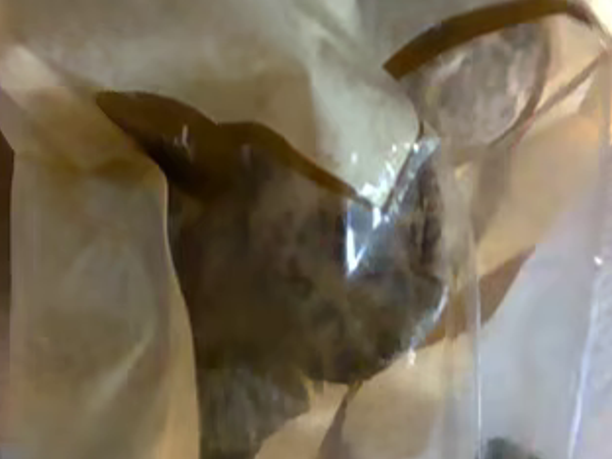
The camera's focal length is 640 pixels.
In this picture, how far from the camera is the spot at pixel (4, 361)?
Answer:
116 mm.
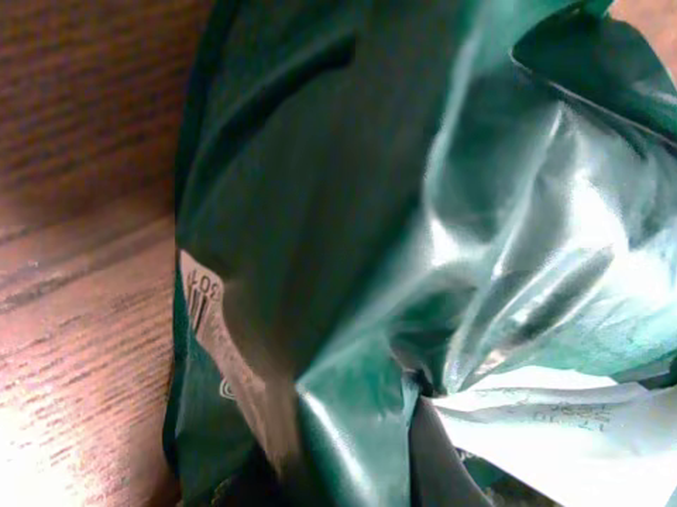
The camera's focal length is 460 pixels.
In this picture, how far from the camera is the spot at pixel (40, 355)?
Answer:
90 mm.
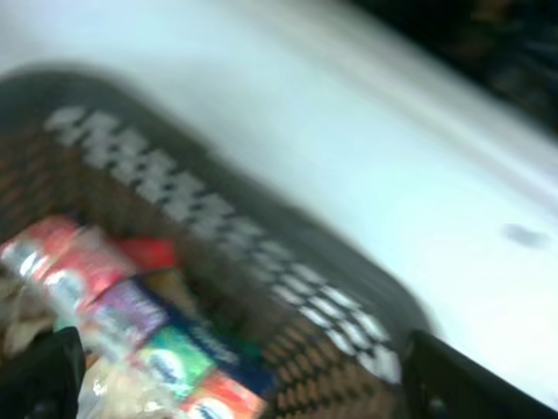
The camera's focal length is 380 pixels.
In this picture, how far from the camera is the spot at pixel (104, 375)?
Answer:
331 mm.
